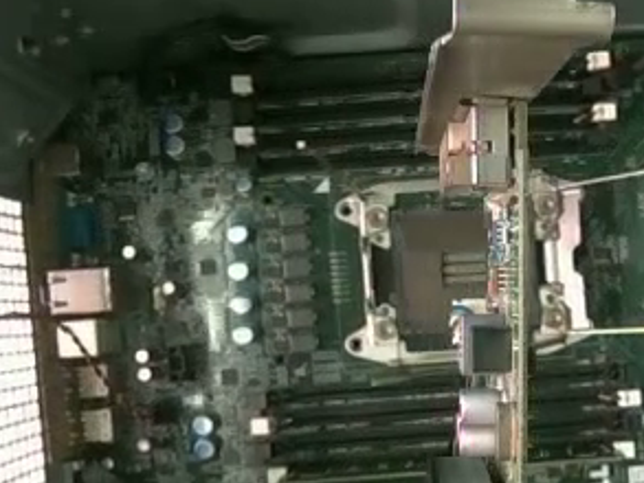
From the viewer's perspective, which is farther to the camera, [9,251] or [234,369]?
[234,369]

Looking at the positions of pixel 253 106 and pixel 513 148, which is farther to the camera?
pixel 253 106

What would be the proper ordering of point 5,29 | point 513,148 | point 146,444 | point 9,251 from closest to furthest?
point 513,148
point 5,29
point 9,251
point 146,444

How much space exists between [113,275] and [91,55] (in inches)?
3.34

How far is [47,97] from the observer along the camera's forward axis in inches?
12.25

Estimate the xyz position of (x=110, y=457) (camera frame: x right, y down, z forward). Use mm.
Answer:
(-86, 89, 364)

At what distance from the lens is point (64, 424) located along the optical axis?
13.77 inches

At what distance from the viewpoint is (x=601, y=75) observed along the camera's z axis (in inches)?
13.21

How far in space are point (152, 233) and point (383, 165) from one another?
0.100 metres

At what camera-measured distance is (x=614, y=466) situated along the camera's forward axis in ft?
1.120

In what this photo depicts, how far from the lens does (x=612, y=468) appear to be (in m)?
0.341

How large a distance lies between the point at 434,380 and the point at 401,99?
0.117 metres

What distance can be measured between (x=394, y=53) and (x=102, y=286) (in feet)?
0.491

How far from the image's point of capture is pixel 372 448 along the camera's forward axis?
0.352m

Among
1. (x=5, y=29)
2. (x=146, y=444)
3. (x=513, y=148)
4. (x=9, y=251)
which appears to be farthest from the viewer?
(x=146, y=444)

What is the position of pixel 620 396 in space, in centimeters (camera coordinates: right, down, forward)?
(11.8, 6.1, 32.7)

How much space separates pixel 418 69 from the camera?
0.364 meters

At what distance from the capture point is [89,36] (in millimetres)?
331

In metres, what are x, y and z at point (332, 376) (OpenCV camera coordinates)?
(0.005, 0.056, 0.359)

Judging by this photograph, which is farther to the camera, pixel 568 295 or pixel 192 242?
pixel 192 242

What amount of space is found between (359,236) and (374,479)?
0.332ft

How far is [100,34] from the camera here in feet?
1.092

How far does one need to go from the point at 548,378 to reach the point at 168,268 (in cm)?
16.4
